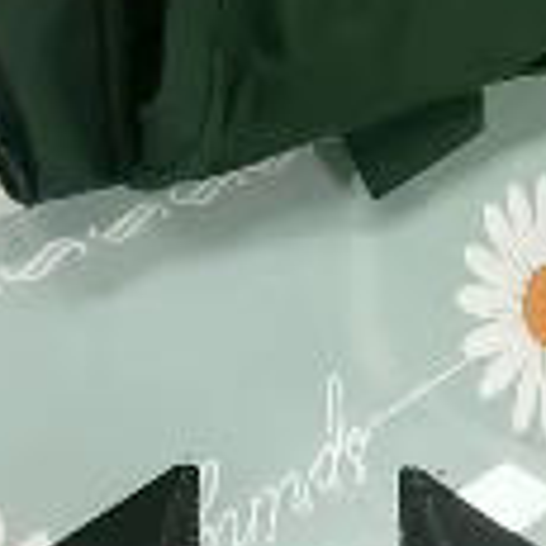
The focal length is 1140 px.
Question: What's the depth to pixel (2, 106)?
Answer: 13.1 inches

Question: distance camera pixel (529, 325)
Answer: 20.1 inches

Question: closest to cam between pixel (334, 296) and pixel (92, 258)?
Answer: pixel (92, 258)

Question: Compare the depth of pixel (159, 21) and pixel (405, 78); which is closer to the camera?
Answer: pixel (159, 21)

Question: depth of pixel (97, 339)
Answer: 15.2 inches

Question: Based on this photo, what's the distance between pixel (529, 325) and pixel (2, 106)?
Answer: 10.7 inches

